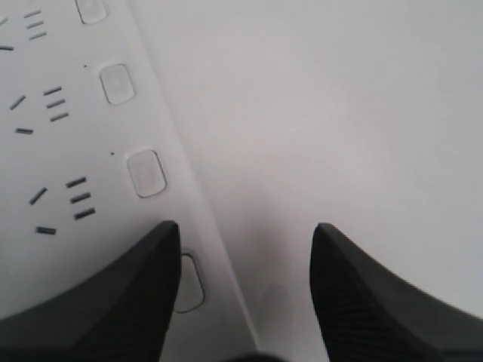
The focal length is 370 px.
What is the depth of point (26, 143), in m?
0.146
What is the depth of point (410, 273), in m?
0.144
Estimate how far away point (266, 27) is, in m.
0.180
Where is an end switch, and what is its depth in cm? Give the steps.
Pixel: (190, 283)
Opposite edges: (187, 312), (194, 264)
Size in the image = √((194 − 187)² + (312 − 264)²) = 49 px
True size ≈ 1.6 cm
Distance from the camera = focal length × true size / size in the image = 370 × 1.6 / 49 = 12.1 cm
